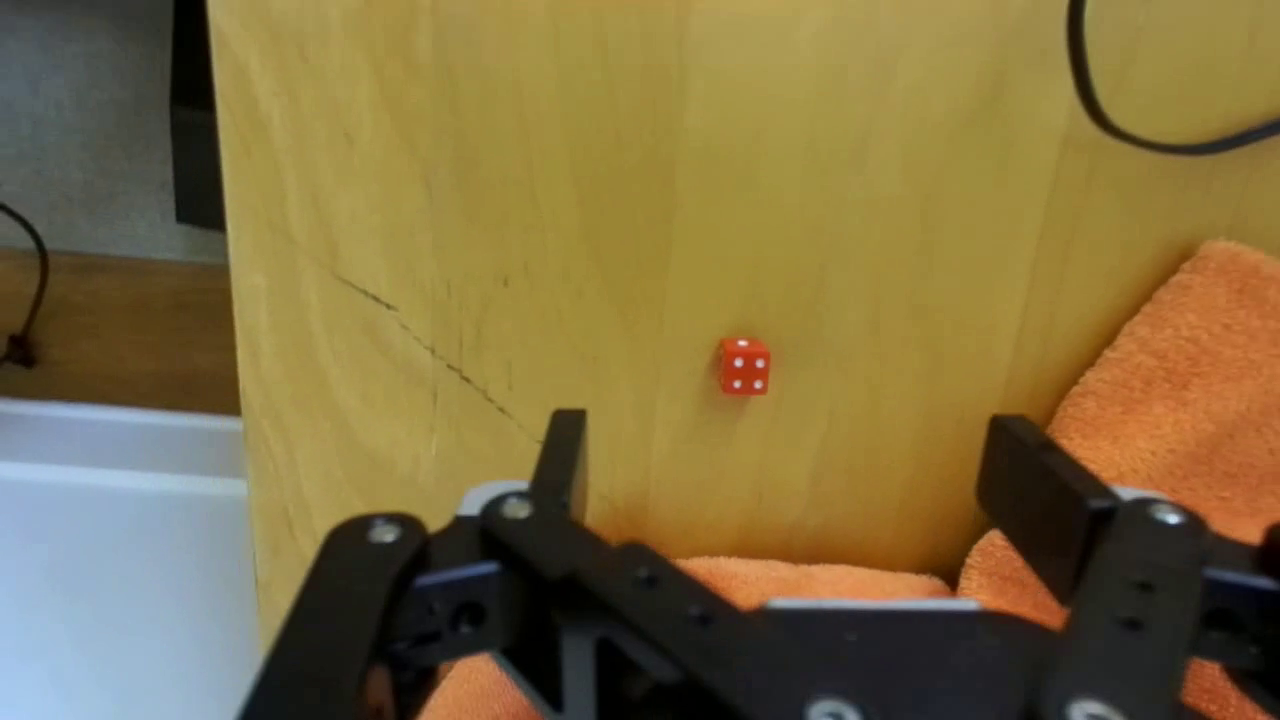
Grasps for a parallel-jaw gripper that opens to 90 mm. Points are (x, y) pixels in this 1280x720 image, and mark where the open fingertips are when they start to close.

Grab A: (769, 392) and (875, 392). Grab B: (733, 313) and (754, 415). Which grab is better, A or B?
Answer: B

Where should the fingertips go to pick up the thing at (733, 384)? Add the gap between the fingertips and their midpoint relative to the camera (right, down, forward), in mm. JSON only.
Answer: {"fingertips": [[687, 365], [795, 364]], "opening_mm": 38, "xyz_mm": [34, 1, 257]}

